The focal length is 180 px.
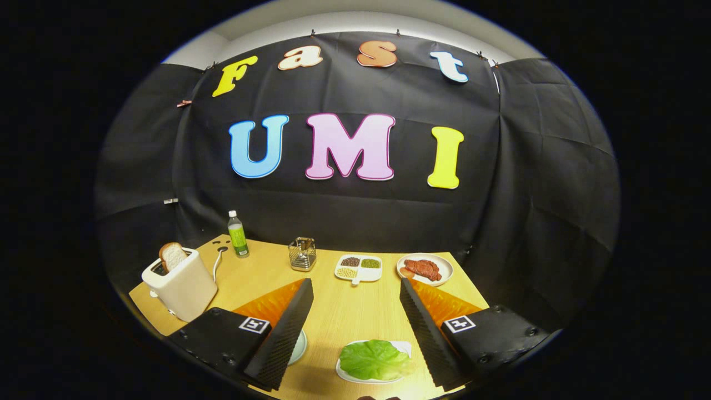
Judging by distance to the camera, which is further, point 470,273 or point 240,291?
point 470,273

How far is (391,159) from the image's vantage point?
2.330 ft

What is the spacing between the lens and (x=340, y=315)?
383 millimetres

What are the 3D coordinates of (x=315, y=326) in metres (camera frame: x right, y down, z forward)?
(-0.110, 0.328, 0.338)

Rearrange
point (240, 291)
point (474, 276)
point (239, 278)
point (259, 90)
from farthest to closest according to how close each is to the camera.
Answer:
point (474, 276) → point (259, 90) → point (239, 278) → point (240, 291)

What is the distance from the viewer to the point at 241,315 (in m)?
0.066

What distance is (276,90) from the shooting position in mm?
618

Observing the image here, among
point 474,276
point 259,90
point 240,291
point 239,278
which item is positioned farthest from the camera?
point 474,276

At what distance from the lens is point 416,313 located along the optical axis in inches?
3.72

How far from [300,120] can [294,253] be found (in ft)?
1.994

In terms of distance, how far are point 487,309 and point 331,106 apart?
0.824 m

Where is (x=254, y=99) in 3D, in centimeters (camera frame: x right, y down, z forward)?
(-52.2, -60.8, 62.5)

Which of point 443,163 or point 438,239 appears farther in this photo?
point 438,239

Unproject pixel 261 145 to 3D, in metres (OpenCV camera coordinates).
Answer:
(-0.449, -0.319, 0.692)

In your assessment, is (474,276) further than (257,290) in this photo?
Yes

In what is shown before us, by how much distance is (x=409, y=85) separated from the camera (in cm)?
61.7

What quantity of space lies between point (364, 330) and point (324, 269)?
0.310 metres

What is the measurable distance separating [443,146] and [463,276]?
0.604 meters

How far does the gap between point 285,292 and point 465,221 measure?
89.1cm

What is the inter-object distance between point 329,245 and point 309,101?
74.4 centimetres

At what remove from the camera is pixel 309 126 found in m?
0.672

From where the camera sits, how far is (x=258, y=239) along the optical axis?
81.8 cm

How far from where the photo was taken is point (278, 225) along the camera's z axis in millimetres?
794
